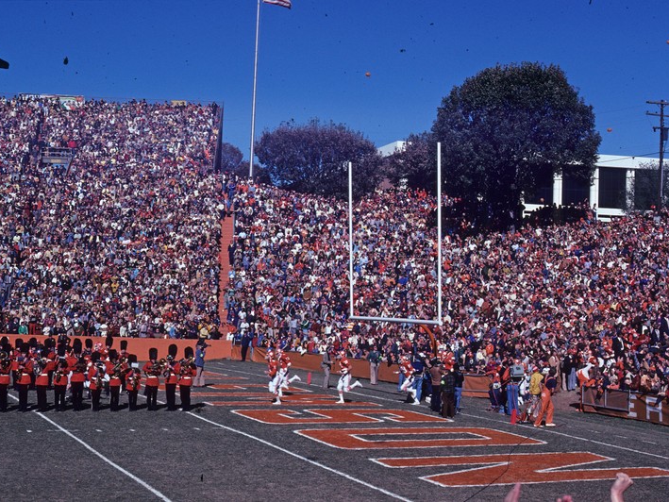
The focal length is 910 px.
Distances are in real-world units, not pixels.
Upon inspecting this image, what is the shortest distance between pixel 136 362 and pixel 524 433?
32.8 feet

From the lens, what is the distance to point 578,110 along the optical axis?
162ft

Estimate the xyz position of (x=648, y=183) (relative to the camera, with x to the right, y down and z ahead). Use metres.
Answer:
(20.80, -4.47, 60.61)

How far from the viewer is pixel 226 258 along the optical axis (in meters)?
44.6

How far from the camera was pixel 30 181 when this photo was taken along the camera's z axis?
160 ft

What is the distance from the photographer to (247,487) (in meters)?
14.5

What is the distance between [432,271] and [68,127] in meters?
27.5

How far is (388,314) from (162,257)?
13.0 meters

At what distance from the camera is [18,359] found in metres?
22.4

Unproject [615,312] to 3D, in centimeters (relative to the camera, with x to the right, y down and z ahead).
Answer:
(890, 196, 2896)

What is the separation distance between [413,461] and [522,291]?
702 inches

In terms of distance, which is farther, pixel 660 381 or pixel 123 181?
pixel 123 181

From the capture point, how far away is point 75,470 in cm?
1538

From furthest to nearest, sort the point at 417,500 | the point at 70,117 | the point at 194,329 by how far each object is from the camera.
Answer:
the point at 70,117 → the point at 194,329 → the point at 417,500

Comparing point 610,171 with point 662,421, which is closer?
point 662,421

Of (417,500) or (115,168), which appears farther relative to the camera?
(115,168)

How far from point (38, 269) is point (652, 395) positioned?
28.3 meters

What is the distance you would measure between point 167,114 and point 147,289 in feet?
58.9

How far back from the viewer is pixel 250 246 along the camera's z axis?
43153mm

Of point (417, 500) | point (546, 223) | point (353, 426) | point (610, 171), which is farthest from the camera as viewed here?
point (610, 171)

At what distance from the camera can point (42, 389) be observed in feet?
72.9

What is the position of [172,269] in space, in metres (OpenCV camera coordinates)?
(-7.49, 0.85, 41.87)

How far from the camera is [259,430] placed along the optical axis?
799 inches
